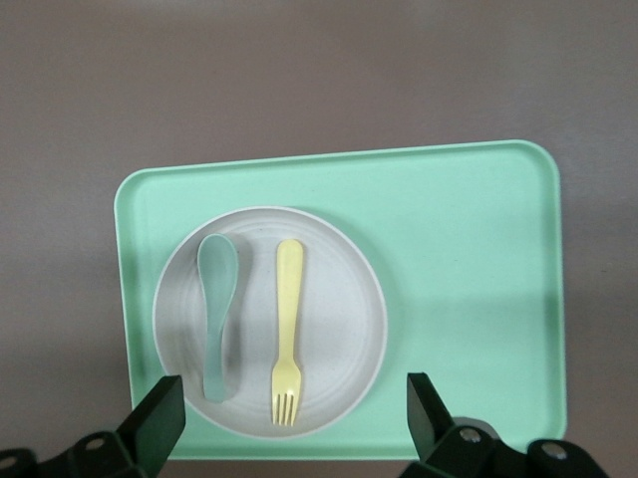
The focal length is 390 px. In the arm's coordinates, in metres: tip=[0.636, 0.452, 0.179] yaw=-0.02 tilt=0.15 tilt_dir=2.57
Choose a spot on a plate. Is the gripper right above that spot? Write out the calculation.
Plate: pixel (329, 300)
Spot straight below the gripper: (331, 301)
Error right in the picture ≈ -0.002 m
Error up in the picture ≈ 0.002 m
Picture right, in the arm's axes = (cos(yaw), sin(yaw)) = (cos(-0.02), sin(-0.02)) = (1.000, -0.020)
Picture up, in the arm's axes = (-sin(yaw), cos(yaw)) = (0.020, 1.000)
Move = error right * picture right + error up * picture up = -0.002 * (1.000, -0.020) + 0.002 * (0.020, 1.000) = (-0.002, 0.002) m
Target = tip + move = (0.636, 0.452) + (-0.002, 0.002) = (0.634, 0.454) m
Distance to move = sqrt((-0.002)^2 + 0.002^2) = 0.003 m
Lined up (within 0.02 m)? 0.003 < 0.02, so yes
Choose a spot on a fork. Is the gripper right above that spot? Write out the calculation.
Fork: pixel (287, 330)
Spot straight below the gripper: (331, 301)
Error right in the picture ≈ -0.039 m
Error up in the picture ≈ -0.024 m
Picture right, in the arm's axes = (cos(yaw), sin(yaw)) = (cos(-0.02), sin(-0.02)) = (1.000, -0.020)
Picture up, in the arm's axes = (-sin(yaw), cos(yaw)) = (0.020, 1.000)
Move = error right * picture right + error up * picture up = -0.039 * (1.000, -0.020) + (-0.024) * (0.020, 1.000) = (-0.039, -0.023) m
Target = tip + move = (0.636, 0.452) + (-0.039, -0.023) = (0.597, 0.429) m
Distance to move = sqrt((-0.039)^2 + (-0.023)^2) = 0.045 m
Lined up (within 0.02 m)? 0.045 >= 0.02, so no
